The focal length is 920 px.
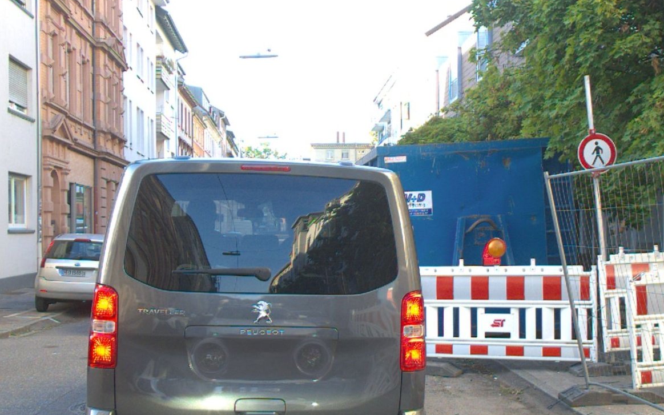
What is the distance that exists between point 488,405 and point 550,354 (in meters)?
1.83

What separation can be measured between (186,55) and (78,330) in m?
46.4

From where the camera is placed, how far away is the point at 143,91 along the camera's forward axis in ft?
147

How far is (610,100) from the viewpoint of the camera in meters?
12.5

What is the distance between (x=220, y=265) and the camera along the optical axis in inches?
186

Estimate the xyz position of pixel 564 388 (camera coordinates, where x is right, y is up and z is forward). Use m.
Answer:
(2.33, -1.72, 9.14)

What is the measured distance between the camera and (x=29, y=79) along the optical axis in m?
25.3

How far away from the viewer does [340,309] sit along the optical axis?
471cm

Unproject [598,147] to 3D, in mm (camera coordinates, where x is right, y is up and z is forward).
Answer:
(2850, 611, 9822)

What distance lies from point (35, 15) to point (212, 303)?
23.0 m

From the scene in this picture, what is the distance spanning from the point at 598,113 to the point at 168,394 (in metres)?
8.73

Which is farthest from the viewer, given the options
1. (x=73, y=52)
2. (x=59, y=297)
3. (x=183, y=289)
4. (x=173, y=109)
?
(x=173, y=109)

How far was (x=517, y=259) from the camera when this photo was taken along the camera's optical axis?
463 inches

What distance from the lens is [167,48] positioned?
55948 millimetres

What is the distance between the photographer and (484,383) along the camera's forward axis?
31.9ft

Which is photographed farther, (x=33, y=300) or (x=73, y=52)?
(x=73, y=52)

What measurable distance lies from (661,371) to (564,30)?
413 centimetres

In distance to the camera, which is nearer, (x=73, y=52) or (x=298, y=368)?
(x=298, y=368)

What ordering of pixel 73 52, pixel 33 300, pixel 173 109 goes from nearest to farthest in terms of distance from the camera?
pixel 33 300
pixel 73 52
pixel 173 109

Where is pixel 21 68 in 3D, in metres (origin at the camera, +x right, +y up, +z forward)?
(-8.28, 3.52, 24.79)

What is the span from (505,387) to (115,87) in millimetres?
28987

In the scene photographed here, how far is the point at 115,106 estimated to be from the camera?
3556 cm

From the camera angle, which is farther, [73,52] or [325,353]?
[73,52]
